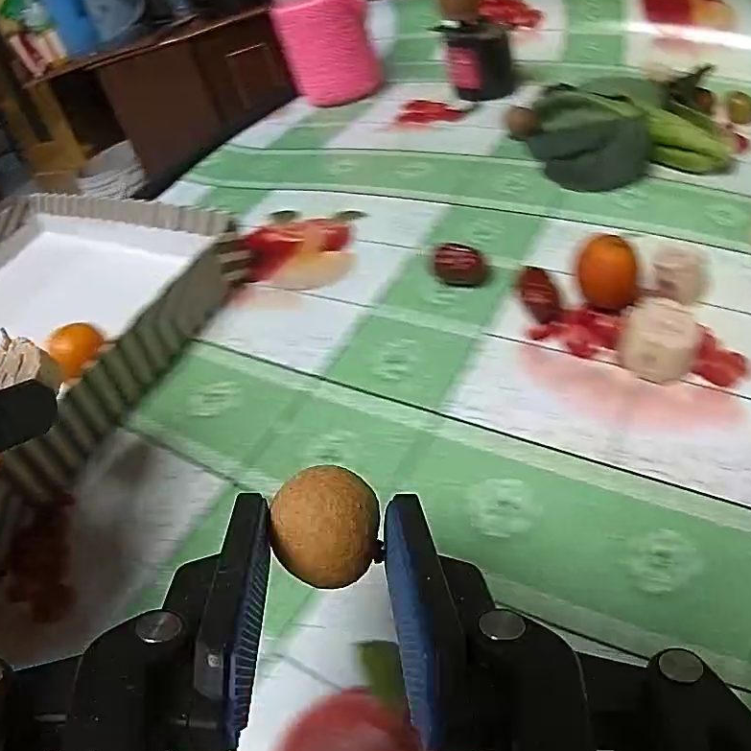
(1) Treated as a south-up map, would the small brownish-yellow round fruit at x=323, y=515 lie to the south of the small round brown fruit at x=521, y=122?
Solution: no
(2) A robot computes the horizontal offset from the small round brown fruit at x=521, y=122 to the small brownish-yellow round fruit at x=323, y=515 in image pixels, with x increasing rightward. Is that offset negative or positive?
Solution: negative
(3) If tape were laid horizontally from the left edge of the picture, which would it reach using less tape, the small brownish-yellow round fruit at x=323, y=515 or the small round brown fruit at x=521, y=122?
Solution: the small brownish-yellow round fruit
